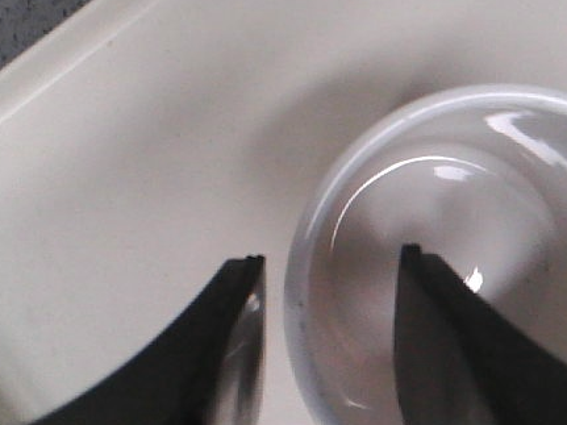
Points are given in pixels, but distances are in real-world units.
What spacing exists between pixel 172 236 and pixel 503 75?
128 mm

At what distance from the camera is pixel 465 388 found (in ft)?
0.28

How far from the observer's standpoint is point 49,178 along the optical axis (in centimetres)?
22.9

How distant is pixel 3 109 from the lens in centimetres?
22.8

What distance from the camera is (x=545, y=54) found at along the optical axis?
0.713 ft

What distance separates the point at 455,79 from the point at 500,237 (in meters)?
0.06

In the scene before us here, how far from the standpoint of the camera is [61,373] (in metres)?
0.23

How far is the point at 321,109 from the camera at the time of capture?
22.3cm

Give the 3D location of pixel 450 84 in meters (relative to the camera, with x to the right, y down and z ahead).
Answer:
(0.059, -0.045, 0.220)

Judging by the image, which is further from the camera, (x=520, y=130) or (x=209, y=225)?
(x=209, y=225)

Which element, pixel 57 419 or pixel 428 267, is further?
pixel 428 267

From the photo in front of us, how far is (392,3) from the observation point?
0.721 feet

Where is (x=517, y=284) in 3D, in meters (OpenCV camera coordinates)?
(0.078, 0.024, 0.215)

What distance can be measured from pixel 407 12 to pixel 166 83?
0.289 feet

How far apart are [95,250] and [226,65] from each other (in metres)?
0.08

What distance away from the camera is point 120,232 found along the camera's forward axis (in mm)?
229

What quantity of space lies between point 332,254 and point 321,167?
1.19 inches

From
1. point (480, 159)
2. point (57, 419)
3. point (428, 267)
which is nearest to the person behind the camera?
point (57, 419)

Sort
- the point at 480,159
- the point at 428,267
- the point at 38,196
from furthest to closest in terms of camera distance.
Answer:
the point at 38,196, the point at 480,159, the point at 428,267

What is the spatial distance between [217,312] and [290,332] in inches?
1.84

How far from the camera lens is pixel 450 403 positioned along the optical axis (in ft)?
0.30

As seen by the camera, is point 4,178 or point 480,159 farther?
point 4,178

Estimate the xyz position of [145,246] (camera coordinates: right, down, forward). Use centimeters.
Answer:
(-4.7, 1.1, 22.8)
